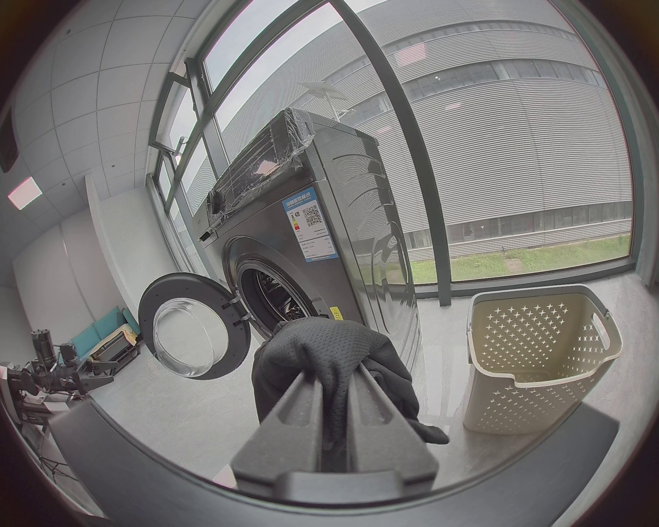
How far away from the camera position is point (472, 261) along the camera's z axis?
31.43 inches

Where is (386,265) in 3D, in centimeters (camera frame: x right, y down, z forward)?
(12.8, 0.6, 39.3)

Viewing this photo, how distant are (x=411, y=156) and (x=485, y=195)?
0.40m

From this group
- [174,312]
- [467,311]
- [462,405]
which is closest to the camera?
[462,405]

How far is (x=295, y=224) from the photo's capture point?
0.914 feet

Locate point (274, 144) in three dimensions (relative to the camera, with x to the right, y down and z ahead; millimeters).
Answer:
(-82, -174, 224)

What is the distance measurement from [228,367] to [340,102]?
1.39m

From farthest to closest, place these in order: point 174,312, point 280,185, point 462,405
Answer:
1. point 174,312
2. point 462,405
3. point 280,185

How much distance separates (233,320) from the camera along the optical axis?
0.57m

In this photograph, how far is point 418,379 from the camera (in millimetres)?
559

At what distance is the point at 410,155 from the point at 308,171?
28.93 inches

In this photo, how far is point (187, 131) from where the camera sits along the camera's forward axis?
145.6 cm

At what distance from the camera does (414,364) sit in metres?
0.56

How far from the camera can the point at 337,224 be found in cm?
25.8

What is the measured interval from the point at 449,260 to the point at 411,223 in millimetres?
267

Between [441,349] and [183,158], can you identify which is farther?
[183,158]

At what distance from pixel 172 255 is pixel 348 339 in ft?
14.59

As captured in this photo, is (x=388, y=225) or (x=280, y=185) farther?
(x=388, y=225)

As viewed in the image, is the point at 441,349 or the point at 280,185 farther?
the point at 441,349

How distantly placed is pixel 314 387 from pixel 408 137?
857 mm

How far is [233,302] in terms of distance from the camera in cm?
57.1

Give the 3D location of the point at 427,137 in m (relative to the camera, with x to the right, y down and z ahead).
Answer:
(0.445, -0.575, 0.646)

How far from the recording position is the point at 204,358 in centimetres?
55.0
